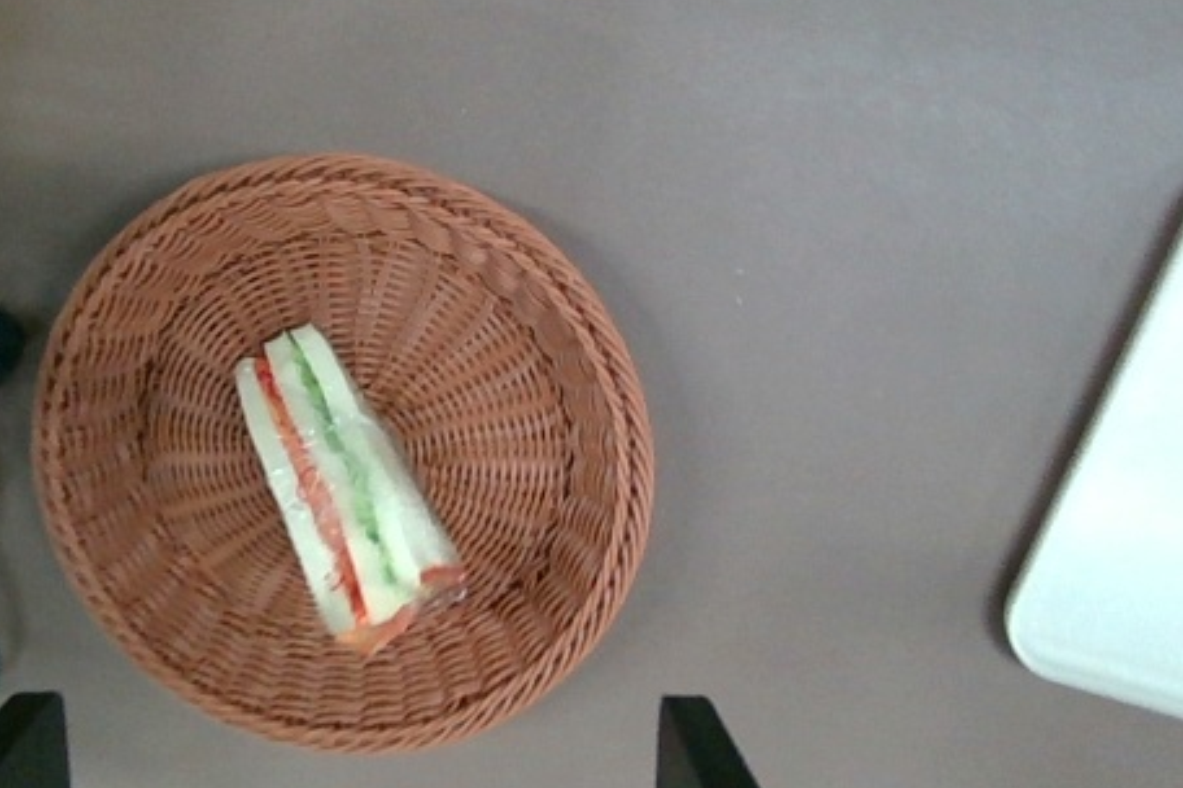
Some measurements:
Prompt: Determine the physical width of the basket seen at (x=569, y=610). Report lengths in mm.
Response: about 292 millimetres

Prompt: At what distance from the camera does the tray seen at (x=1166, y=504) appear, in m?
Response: about 0.488 metres

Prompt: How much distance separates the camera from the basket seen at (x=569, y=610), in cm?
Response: about 48.2 centimetres

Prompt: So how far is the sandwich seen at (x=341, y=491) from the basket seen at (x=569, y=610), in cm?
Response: about 13.2 centimetres

